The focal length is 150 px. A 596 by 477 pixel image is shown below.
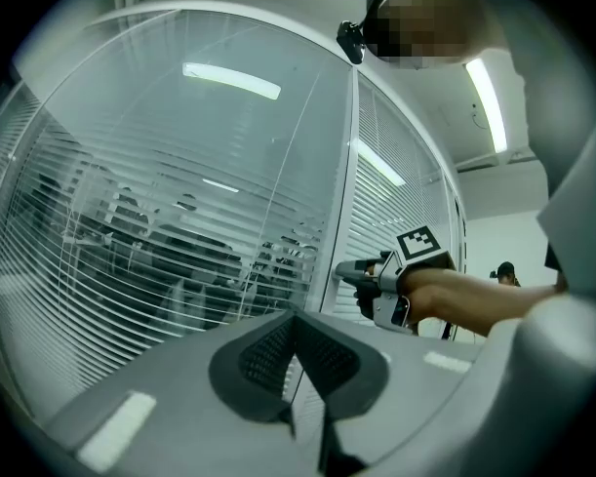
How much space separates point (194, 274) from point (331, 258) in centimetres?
26.1

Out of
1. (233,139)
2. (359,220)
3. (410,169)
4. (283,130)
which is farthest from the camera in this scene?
(410,169)

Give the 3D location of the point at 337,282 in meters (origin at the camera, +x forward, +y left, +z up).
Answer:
(0.303, -0.086, -0.095)

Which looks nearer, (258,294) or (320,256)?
(258,294)

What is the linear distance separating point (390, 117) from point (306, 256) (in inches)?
31.06

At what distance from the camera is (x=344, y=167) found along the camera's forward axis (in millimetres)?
351

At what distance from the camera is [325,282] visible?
301 mm

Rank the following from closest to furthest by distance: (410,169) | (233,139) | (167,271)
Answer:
(167,271) < (233,139) < (410,169)

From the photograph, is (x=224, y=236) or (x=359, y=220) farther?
(x=359, y=220)

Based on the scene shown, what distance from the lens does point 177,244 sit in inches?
7.78

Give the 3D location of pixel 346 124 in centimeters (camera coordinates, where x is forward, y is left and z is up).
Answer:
(38.0, -15.0, 35.4)

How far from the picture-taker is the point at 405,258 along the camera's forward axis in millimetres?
168

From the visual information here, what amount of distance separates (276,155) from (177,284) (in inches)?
11.89

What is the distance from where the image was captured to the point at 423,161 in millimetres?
617

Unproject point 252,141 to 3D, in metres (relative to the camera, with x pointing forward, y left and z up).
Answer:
(0.262, 0.092, 0.197)

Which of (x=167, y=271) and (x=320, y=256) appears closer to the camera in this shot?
(x=167, y=271)

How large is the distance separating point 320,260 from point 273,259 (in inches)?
4.00

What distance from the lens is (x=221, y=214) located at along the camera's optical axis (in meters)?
0.23

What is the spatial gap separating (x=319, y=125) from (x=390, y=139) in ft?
1.20

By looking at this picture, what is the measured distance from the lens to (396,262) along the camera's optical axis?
180 millimetres

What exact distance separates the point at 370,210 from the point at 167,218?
1.484 feet

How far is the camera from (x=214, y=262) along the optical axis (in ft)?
0.73

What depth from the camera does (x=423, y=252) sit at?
0.16 m
